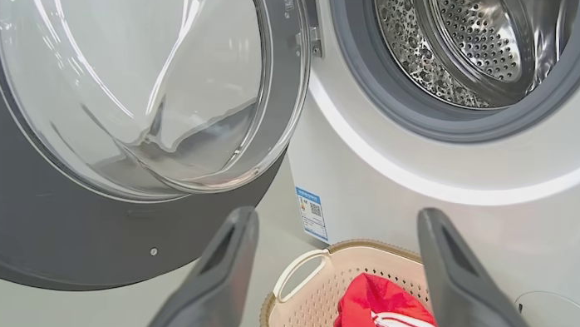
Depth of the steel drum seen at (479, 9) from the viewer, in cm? Its depth is about 75.7 centimeters.
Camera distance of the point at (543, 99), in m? 0.411 meters.
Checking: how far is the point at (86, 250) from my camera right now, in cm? Close to 36.6 centimeters.
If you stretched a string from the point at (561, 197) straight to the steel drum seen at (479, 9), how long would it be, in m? Roughly 0.465 meters in a straight line.
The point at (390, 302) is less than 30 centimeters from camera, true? No
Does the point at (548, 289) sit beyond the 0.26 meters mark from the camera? Yes
